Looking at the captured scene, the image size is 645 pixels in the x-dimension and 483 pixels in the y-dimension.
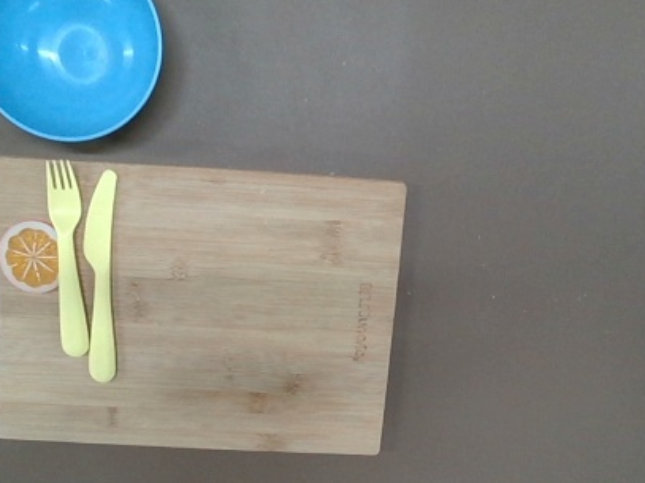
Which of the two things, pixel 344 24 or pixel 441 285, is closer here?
pixel 344 24

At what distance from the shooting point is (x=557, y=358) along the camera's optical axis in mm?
550

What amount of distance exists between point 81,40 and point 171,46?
0.07 metres

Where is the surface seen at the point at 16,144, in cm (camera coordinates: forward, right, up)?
(47.7, -24.3, 7.7)

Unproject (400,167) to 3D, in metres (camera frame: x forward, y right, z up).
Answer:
(0.511, 0.063, 0.060)

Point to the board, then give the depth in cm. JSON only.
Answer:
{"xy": [236, 319], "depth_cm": 50.1}

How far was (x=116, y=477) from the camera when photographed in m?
0.52

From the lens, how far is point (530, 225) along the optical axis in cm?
53.0

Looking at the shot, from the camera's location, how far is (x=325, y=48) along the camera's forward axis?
492 millimetres

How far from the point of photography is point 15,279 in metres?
0.47

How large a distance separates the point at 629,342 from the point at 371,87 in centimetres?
32.1

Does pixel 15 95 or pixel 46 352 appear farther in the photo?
pixel 46 352

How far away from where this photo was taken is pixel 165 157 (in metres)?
0.49

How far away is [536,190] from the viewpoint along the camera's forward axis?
1.727 ft

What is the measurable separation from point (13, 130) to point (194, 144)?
14.2 cm

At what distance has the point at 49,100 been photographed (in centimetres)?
45.5

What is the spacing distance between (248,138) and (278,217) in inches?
2.68

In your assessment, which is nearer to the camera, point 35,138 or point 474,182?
point 35,138
